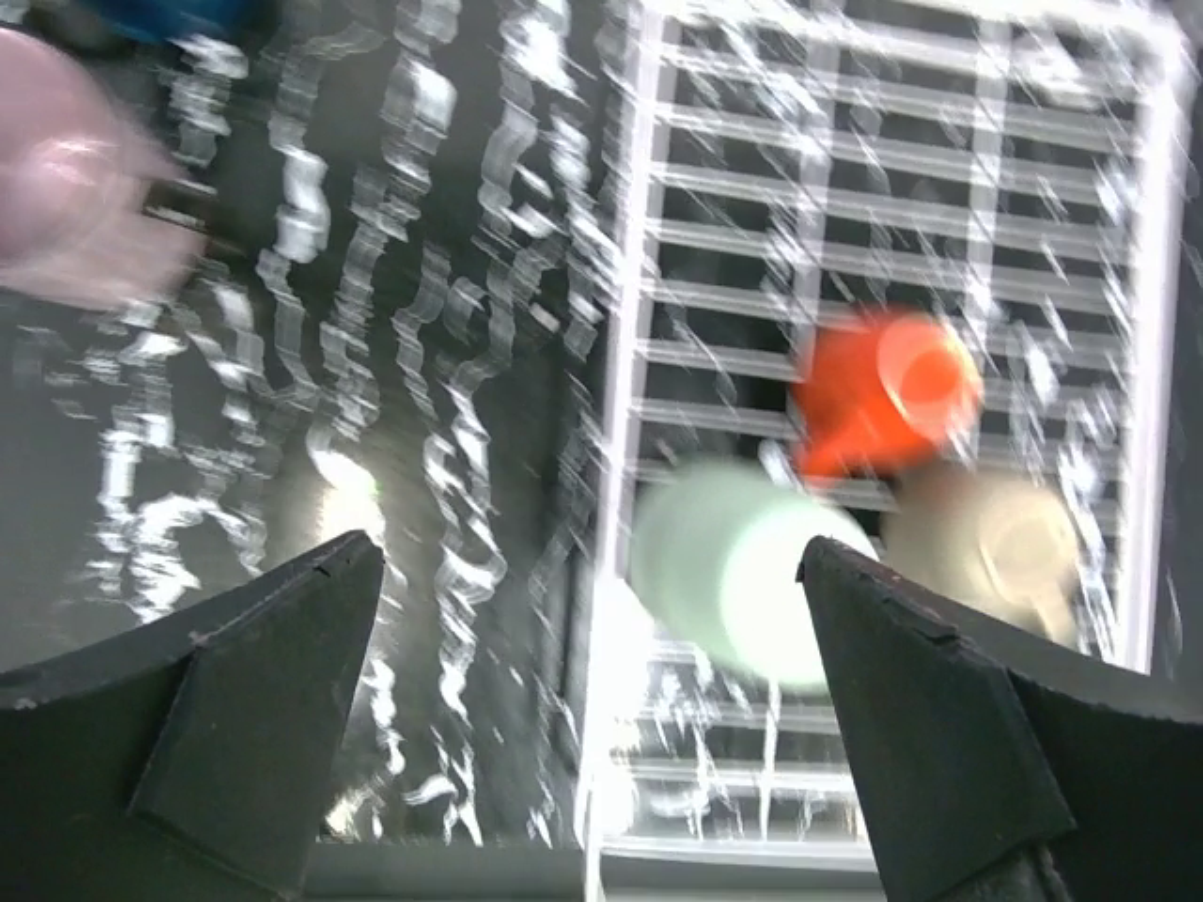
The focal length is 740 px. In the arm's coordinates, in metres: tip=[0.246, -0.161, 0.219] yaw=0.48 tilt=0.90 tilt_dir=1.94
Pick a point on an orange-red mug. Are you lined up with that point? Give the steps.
Orange-red mug: at (891, 386)
Where the gripper would land if lowered straight down: (539, 507)
Gap right in the image ≈ 0.126 m
Gap up in the image ≈ 0.052 m
Image right, in the arm's axes = (cos(yaw), sin(yaw)) = (cos(0.48), sin(0.48)) = (0.887, 0.462)
Image up, in the arm's axes = (-sin(yaw), cos(yaw)) = (-0.462, 0.887)
Move = gap right * image right + gap up * image up = 0.126 * (0.887, 0.462) + 0.052 * (-0.462, 0.887) = (0.088, 0.104) m
Goal = tip + move = (0.246, -0.161) + (0.088, 0.104) = (0.334, -0.057) m
Distance to move = sqrt(0.088^2 + 0.104^2) = 0.136 m
Lined up (within 0.02 m)? 0.136 >= 0.02, so no
